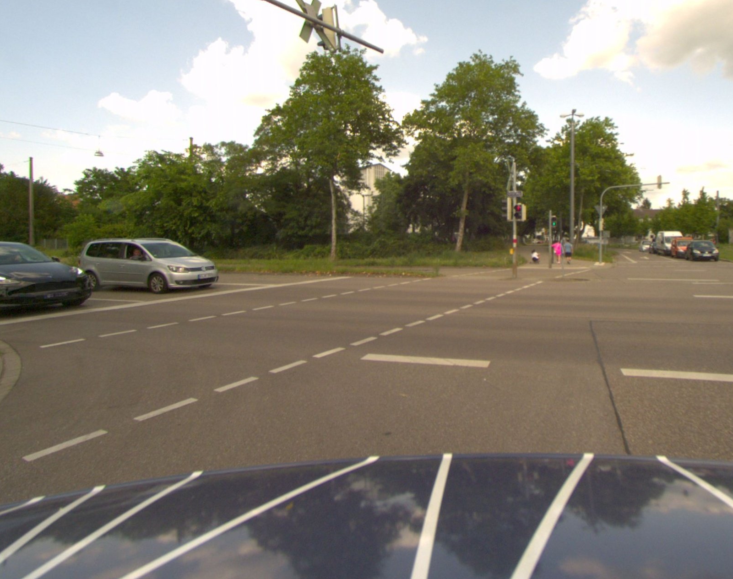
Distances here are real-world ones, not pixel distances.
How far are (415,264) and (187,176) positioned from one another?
1945cm

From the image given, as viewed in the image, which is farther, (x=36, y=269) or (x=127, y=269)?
(x=127, y=269)

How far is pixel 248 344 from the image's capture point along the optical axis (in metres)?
7.39

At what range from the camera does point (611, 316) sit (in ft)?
25.6

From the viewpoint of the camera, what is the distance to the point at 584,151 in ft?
113

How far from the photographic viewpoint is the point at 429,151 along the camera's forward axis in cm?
2610

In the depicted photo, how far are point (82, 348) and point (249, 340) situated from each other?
2.52m

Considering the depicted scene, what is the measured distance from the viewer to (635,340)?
19.7 feet

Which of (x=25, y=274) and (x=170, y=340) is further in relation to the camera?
(x=25, y=274)

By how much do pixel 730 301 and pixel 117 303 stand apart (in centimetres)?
1607

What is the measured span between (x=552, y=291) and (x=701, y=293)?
4.13 meters

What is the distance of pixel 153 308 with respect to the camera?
11.7 metres

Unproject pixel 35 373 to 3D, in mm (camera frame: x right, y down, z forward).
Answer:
(-4165, 1034, 6556)

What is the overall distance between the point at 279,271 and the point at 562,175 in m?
26.9

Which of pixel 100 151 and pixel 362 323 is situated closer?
pixel 362 323

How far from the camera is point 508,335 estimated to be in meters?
6.88

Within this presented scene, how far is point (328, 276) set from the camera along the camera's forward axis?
58.7 feet

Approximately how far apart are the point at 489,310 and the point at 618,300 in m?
3.58

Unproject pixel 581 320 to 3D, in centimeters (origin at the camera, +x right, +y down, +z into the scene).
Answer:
(424, 64, 765)

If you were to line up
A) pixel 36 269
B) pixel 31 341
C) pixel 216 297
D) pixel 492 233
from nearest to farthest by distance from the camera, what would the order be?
pixel 31 341, pixel 36 269, pixel 216 297, pixel 492 233

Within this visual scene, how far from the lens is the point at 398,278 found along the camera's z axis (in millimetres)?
16332

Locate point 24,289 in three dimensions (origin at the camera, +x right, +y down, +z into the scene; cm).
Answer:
(-720, -10, 1080)

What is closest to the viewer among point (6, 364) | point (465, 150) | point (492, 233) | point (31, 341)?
point (6, 364)
